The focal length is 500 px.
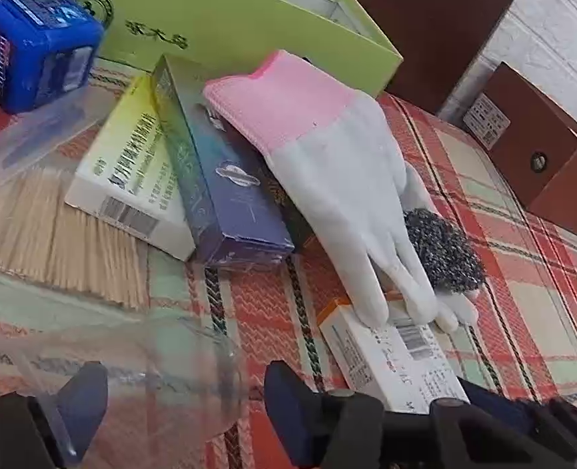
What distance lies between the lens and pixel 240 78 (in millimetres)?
262

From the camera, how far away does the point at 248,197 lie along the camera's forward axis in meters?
0.225

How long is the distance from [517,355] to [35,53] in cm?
38.5

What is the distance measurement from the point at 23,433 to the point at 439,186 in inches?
17.42

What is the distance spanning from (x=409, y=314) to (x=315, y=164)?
8.8 centimetres

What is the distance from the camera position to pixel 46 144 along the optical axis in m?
0.231

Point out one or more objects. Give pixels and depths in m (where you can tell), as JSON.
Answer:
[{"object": "clear plastic cup", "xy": [127, 374]}, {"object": "clear plastic case", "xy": [2, 160]}, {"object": "blue packet", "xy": [41, 49], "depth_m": 0.221}]

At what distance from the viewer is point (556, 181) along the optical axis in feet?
1.722

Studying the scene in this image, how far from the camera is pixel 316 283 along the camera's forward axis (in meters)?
0.275

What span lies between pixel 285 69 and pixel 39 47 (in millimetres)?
139

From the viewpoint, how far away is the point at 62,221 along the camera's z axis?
21.1 cm

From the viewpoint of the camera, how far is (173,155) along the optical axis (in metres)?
0.240

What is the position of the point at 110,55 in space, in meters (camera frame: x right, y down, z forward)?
(-0.121, -0.129, 0.318)

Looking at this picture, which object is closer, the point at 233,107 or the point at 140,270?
the point at 140,270

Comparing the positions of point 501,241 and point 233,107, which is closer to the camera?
point 233,107

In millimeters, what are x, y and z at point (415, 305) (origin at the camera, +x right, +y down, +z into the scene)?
(65, 35, 242)

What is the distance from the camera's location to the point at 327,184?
240 millimetres

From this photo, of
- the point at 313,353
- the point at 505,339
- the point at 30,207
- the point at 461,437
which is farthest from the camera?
the point at 505,339
